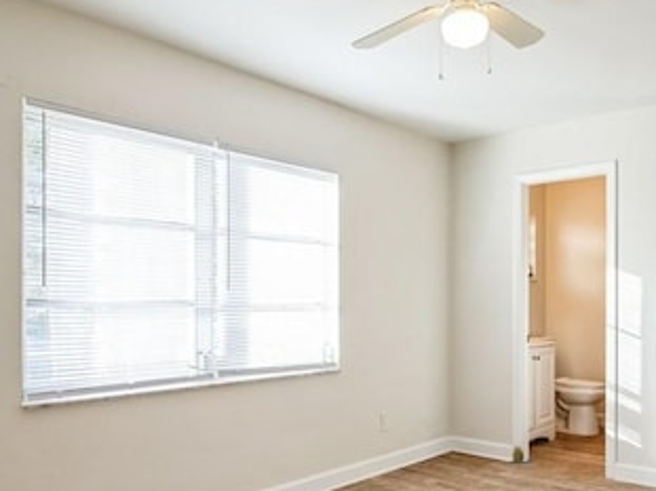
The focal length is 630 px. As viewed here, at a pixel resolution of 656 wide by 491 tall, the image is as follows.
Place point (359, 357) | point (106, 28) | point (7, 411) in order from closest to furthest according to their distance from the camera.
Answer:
point (7, 411) → point (106, 28) → point (359, 357)

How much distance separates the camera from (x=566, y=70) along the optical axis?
377 centimetres

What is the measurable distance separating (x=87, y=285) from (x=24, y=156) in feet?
2.08

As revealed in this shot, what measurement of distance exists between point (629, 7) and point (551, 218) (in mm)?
3845

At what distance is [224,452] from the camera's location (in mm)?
3595

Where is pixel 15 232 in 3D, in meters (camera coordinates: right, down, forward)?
(-1.38, -0.04, 2.94)

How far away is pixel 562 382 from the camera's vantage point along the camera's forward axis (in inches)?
229

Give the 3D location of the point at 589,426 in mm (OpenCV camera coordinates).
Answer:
(2537, 1756, 5765)

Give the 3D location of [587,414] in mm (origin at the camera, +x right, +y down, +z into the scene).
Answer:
(2519, 1636, 5785)

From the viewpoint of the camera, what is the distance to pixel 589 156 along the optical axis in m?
4.69

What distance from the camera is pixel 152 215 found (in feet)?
11.2

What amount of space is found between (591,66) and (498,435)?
2.89m

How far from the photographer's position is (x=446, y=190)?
549 cm

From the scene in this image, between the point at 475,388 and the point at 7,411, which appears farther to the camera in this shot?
the point at 475,388

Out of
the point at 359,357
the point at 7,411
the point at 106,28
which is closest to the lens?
the point at 7,411

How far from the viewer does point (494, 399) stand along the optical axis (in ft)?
16.5

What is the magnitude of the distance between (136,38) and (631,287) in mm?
3555

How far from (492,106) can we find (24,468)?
3602 mm

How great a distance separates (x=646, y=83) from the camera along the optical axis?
156 inches

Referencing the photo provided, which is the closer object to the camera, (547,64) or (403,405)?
(547,64)

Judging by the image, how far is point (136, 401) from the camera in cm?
325

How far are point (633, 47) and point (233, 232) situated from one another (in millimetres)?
2434

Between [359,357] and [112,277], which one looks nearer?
[112,277]
